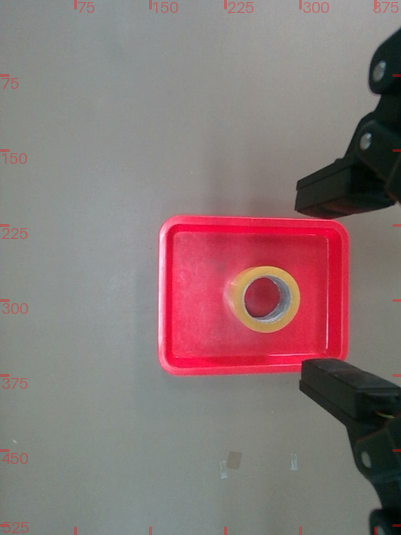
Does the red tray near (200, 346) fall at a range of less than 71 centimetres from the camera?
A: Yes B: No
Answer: A
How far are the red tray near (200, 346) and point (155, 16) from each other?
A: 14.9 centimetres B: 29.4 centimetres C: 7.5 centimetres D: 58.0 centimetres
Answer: D
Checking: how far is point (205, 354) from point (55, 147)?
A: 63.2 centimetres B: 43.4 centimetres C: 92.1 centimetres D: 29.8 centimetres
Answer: B
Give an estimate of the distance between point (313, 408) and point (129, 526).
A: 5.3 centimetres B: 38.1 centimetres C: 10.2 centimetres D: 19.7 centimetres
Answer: B
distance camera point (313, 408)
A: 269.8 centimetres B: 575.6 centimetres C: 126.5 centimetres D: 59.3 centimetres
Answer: D
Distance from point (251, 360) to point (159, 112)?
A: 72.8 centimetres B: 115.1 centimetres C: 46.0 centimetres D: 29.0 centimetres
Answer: C
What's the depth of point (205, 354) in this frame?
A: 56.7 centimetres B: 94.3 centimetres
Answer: A
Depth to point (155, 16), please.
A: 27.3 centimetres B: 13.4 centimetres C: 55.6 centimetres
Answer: C
